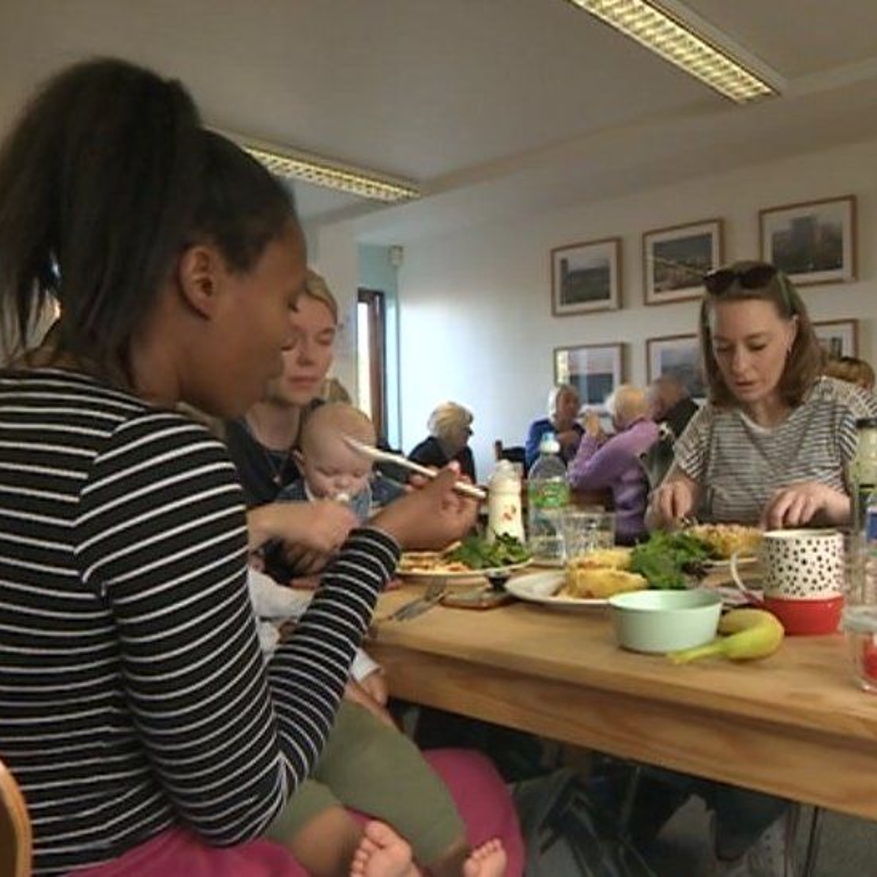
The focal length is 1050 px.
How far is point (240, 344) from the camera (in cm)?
81.3
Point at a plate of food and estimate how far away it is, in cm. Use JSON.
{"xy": [580, 580], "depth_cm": 108.5}
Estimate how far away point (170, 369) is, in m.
0.801
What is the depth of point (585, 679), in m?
0.885
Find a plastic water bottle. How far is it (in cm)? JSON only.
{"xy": [860, 500], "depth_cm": 122.7}
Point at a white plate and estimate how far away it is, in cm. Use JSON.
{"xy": [459, 572], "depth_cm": 124.0}
